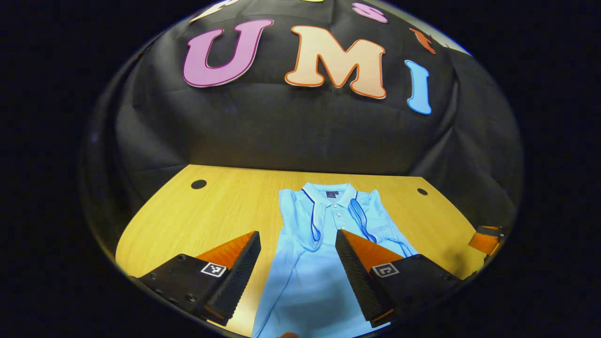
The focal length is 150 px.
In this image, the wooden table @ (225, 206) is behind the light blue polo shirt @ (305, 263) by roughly 0.12m.
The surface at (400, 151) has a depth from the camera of 0.52m.
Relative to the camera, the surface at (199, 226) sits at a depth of 0.25m.
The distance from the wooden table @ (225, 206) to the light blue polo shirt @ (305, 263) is 0.24m.
